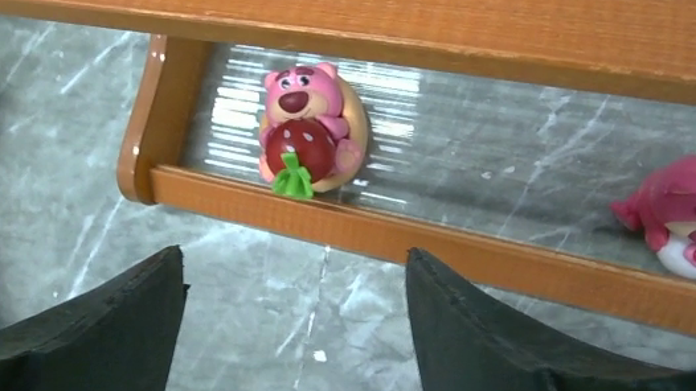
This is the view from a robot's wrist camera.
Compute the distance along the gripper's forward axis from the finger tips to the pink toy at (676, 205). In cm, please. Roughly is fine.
~4 cm
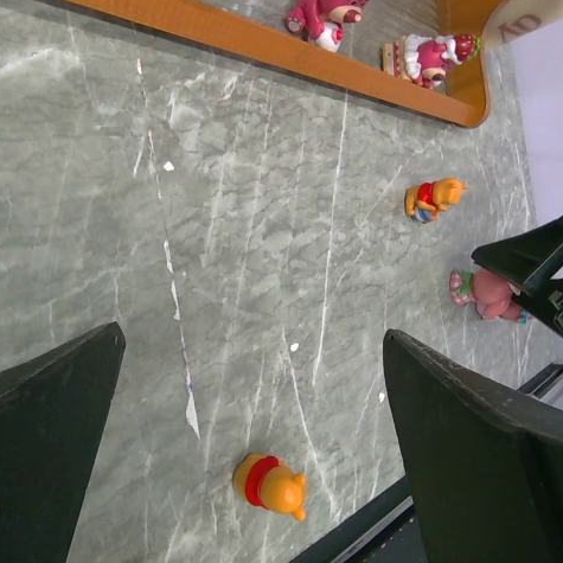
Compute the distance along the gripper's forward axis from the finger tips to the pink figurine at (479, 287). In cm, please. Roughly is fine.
~20 cm
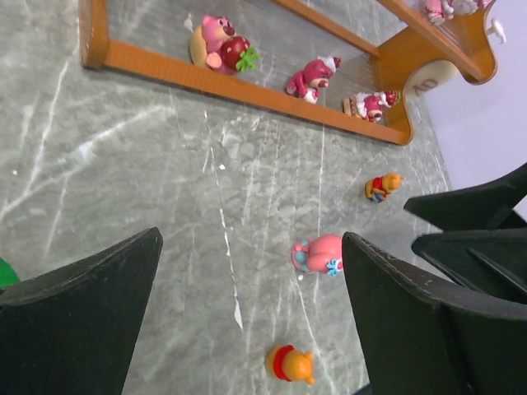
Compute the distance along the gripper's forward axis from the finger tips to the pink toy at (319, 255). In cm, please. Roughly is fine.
~8 cm
